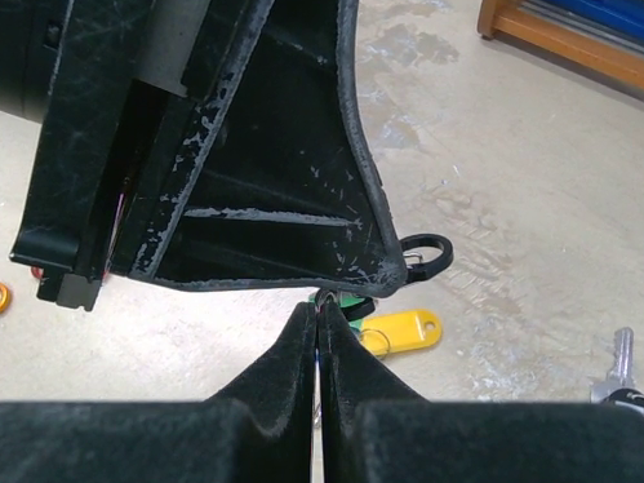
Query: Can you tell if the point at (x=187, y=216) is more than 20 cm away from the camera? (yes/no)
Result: No.
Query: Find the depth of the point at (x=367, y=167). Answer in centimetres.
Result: About 12.1 cm.
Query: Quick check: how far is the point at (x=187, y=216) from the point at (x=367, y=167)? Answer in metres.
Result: Estimated: 0.043 m.
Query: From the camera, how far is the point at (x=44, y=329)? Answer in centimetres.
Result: Roughly 29.9 cm.
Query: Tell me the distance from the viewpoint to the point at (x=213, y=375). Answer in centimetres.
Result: Estimated at 27.7 cm.
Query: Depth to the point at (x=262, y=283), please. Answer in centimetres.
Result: Its depth is about 13.3 cm.
